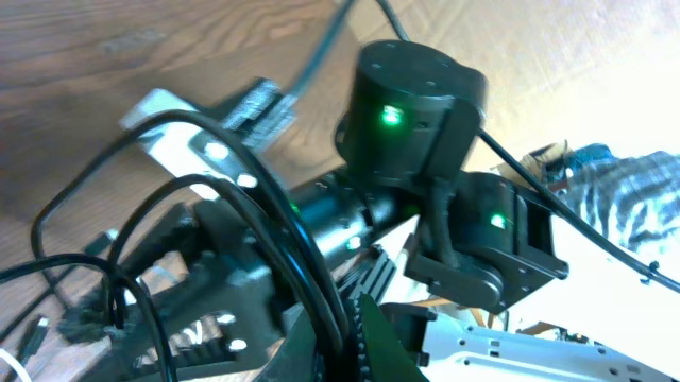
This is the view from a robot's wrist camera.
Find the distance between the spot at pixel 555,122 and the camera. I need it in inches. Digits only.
28.2
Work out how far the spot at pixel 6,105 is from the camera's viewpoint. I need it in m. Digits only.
0.303
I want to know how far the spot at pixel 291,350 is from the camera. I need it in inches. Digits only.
2.5
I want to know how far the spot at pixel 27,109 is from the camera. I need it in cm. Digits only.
31.2
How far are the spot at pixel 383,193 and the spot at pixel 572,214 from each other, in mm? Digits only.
118
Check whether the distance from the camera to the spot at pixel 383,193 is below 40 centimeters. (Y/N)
Y
